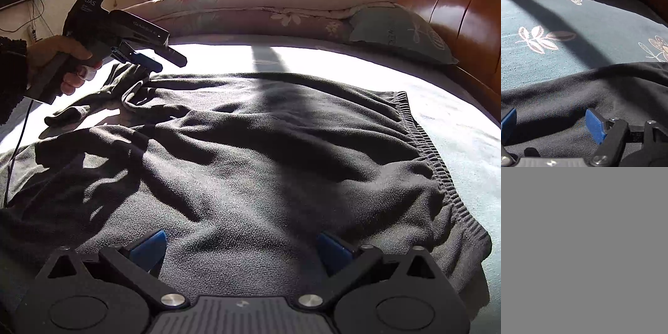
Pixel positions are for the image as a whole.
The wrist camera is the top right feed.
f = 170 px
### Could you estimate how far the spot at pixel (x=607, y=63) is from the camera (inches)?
12.4 in.

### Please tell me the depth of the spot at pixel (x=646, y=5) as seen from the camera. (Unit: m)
0.807 m.

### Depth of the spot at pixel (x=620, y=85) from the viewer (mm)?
283 mm.

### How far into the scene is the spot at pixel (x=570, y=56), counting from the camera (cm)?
28.7 cm.

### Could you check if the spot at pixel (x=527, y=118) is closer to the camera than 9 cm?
Nope.

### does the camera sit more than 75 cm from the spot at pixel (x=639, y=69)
Nope.

